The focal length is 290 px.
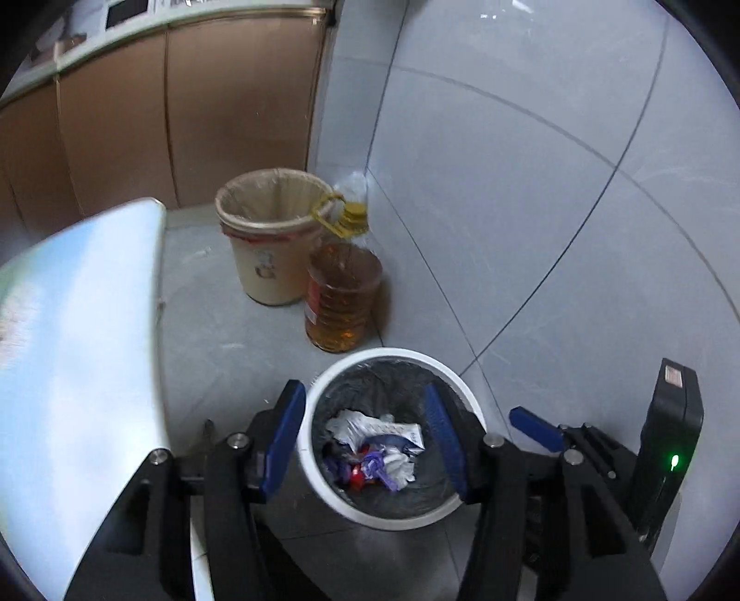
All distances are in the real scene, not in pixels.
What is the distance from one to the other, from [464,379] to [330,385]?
0.198m

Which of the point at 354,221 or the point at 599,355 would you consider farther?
the point at 354,221

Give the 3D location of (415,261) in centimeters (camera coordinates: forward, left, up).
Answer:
(51.8, -9.1, 9.2)

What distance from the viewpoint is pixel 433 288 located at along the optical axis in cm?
46.8

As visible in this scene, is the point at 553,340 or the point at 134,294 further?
the point at 553,340

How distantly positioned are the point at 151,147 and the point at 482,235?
3.096 ft

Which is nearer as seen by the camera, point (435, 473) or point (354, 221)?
point (435, 473)

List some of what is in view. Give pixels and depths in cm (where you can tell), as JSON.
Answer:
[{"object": "yellow cap", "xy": [355, 216], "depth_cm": 45.6}, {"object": "clear bag", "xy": [268, 230]}, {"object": "pale glossy tabletop", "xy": [83, 333]}, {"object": "black bag", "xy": [420, 490], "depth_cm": 38.1}]

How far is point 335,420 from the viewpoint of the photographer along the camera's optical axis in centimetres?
43.9

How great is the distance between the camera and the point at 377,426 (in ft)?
1.481

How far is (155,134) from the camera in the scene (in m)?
0.553

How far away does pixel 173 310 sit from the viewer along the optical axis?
651mm

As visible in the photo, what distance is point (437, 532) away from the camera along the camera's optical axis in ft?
1.426

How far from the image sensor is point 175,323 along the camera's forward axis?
63.0 cm

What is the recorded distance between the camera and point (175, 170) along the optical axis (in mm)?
678

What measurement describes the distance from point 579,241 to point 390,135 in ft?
1.641

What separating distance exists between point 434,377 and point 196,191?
910 millimetres

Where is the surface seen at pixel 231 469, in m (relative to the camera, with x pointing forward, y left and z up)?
(0.064, 0.038, -0.044)
